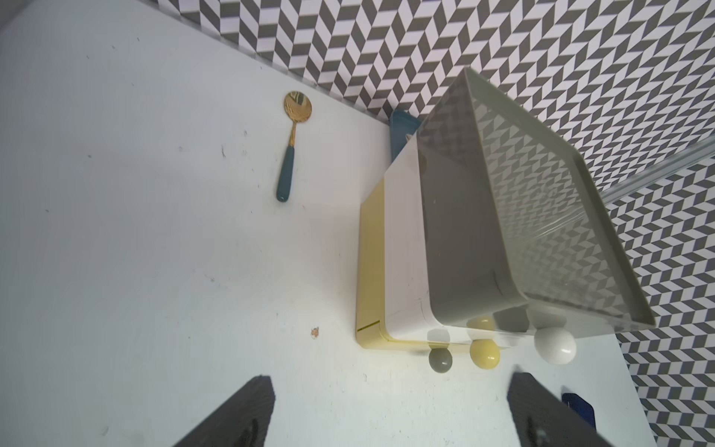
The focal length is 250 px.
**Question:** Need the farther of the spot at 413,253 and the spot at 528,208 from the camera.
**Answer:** The spot at 413,253.

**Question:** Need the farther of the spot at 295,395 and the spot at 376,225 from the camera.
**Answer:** The spot at 376,225.

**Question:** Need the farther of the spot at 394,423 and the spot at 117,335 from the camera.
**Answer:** The spot at 394,423.

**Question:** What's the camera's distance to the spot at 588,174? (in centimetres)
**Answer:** 29.7 cm.

